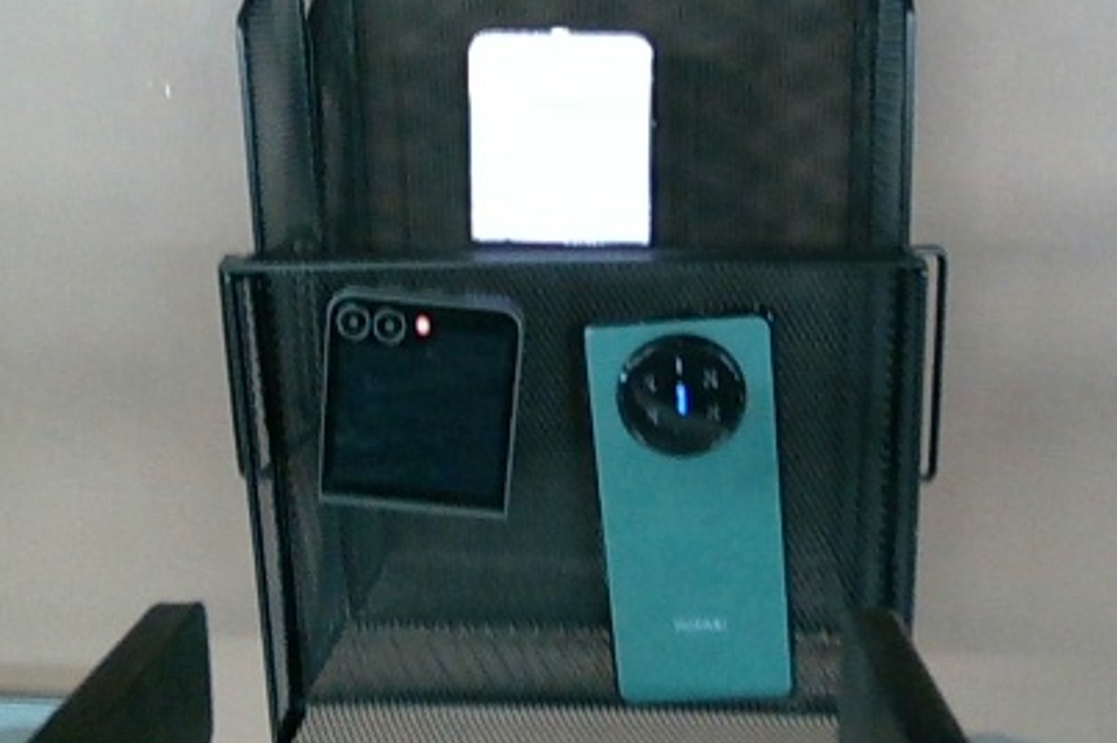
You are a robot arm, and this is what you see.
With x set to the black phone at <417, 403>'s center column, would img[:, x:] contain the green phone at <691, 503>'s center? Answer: Yes
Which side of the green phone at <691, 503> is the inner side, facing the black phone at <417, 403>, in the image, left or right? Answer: Left
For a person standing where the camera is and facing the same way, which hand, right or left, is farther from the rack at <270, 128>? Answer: Right
